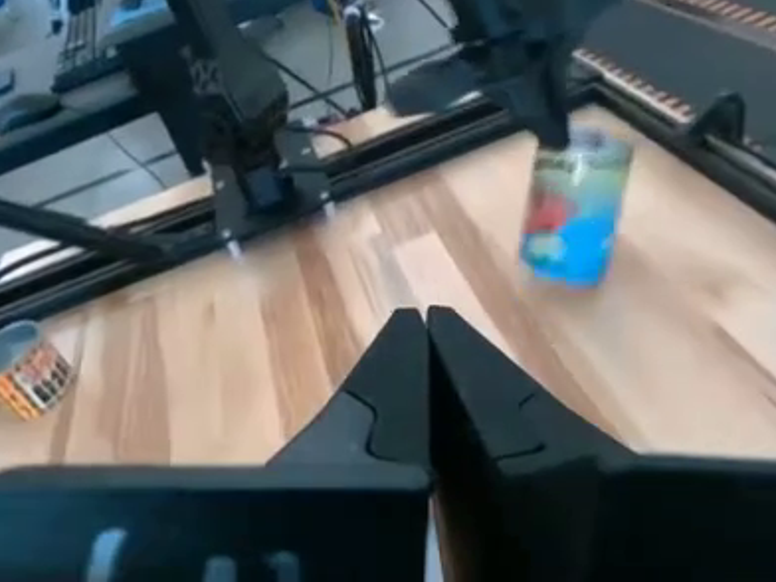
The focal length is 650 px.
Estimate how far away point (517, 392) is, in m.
0.07
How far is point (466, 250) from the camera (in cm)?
56.9
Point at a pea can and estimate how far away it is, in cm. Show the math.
Pixel: (584, 169)
Endpoints: (557, 279), (589, 130)
Size in the image = sqrt((589 - 557)^2 + (279 - 130)^2) = 152 px
Actual size: about 11.0 cm
Depth = focal length * actual size / size in the image = 650 * 11.0 / 152 = 47.0 cm
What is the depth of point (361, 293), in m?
0.56
